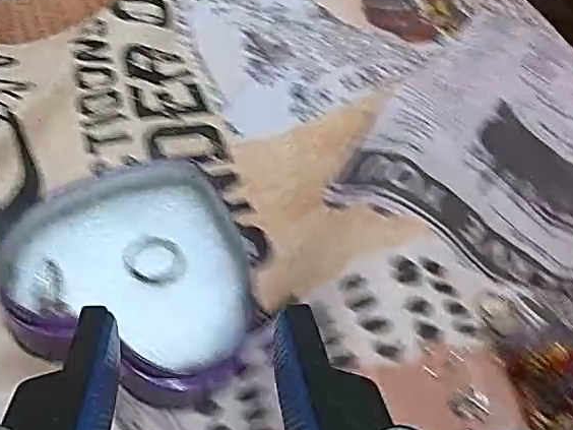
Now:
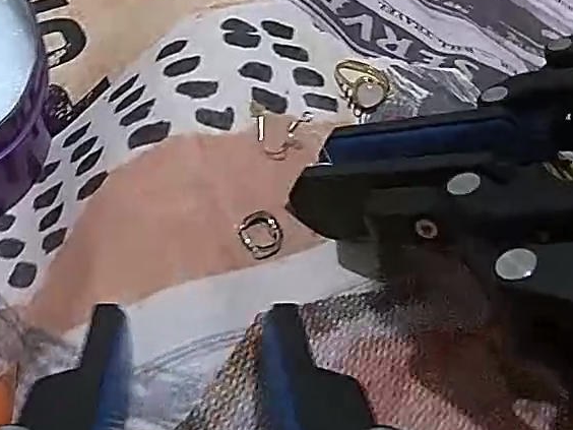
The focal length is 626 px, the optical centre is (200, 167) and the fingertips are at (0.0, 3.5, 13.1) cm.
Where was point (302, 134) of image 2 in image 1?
[455, 360]
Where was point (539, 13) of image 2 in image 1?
out of view
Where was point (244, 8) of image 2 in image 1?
[408, 246]
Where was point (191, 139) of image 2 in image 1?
[373, 369]
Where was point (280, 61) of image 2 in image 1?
[436, 295]
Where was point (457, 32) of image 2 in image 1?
[568, 249]
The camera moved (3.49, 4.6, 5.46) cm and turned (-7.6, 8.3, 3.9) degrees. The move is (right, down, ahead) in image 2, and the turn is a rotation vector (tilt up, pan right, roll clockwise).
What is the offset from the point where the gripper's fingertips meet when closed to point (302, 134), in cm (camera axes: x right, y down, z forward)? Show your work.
Same point in image 1: (455, 360)
Lens distortion: too large to triangulate
Depth by eye ≈ 16.6 cm
Right of the camera = (x − centre x) × depth ÷ focal length = (302 − 200) × 16.6 ÷ 626 = 2.7 cm
Down from the camera = (y − centre y) × depth ÷ focal length = (134 − 167) × 16.6 ÷ 626 = -0.9 cm
Offset = (right, down, depth) − fingertips = (2.7, -0.9, 16.6) − (0.0, 3.5, 13.1) = (2.7, -4.4, 3.5) cm
Between the fingers? no
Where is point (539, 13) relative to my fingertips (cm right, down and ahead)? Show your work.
Same point in image 1: out of view, so can't triangulate
Depth by eye ≈ 27.5 cm
Right of the camera ≈ 17.1 cm
Down from the camera ≈ -7.7 cm
Offset = (right, down, depth) − fingertips = (17.1, -7.7, 27.5) − (0.0, 3.5, 13.1) = (17.1, -11.2, 14.4) cm
Between the fingers? no
